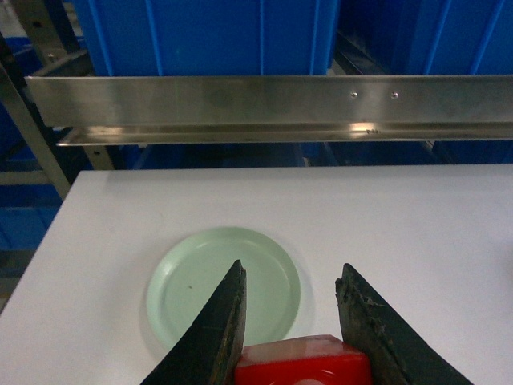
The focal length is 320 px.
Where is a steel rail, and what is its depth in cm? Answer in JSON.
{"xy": [272, 104], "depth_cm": 42.5}
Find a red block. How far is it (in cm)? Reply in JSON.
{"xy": [304, 366], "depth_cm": 7.2}
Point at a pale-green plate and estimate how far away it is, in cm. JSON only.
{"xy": [192, 289], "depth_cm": 39.7}
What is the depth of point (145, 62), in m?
0.397
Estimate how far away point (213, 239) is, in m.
0.447
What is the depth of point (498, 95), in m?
0.430
